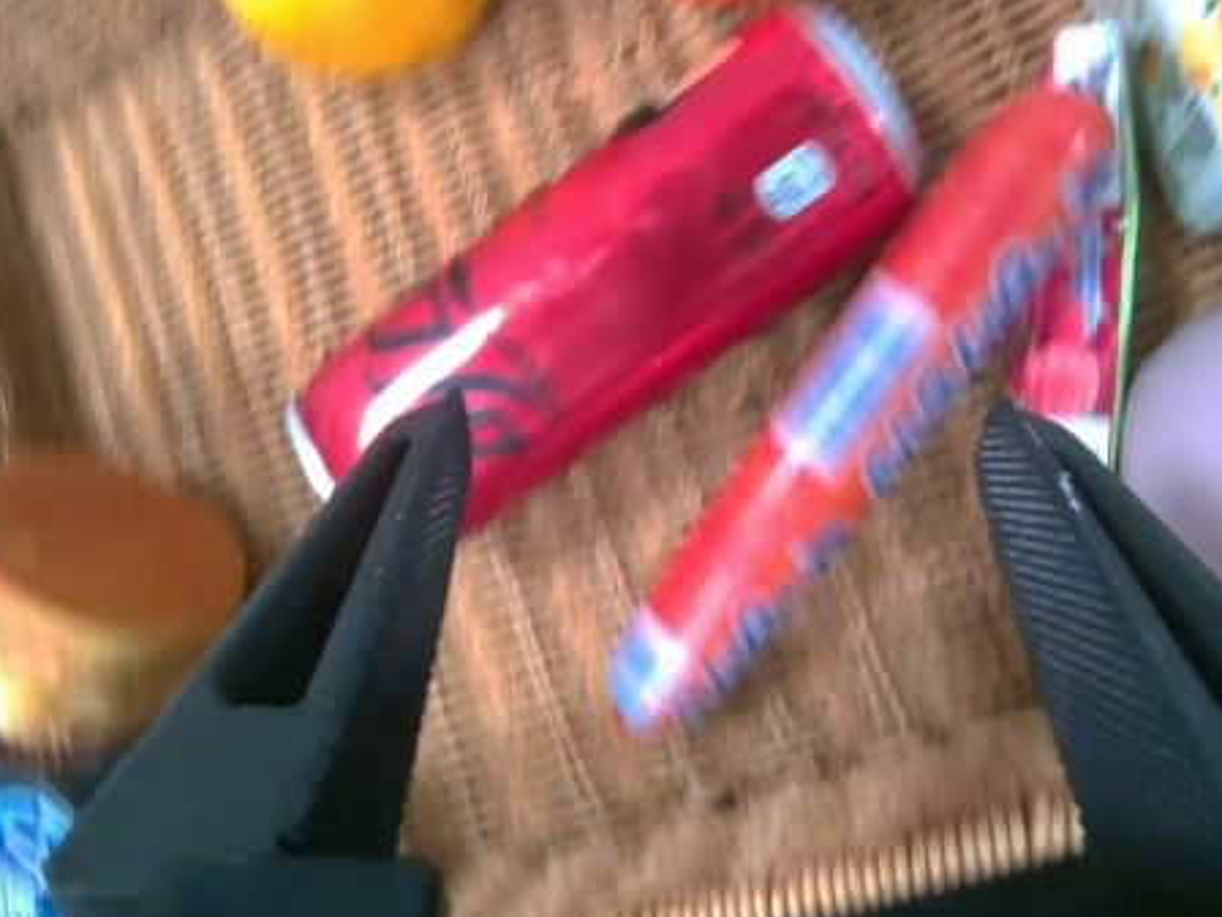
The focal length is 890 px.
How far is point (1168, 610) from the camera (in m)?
0.09
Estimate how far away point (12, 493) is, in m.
0.23
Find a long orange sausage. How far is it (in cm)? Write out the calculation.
Position in the image: (972, 257)
Endpoints: (627, 725), (1087, 101)
Apparent span = sqrt((1087 - 627)**2 + (725 - 101)**2) = 775 px
True span ~ 16.9 cm
Distance = focal length * true span / apparent span = 890 * 16.9 / 775 = 19.4 cm
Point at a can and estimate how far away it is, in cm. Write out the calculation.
Position in the image: (736, 197)
Endpoints: (534, 195), (680, 381)
Apparent span = sqrt((680 - 534)**2 + (381 - 195)**2) = 236 px
True span ~ 5.3 cm
Distance = focal length * true span / apparent span = 890 * 5.3 / 236 = 20.0 cm
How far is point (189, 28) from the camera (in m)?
0.29
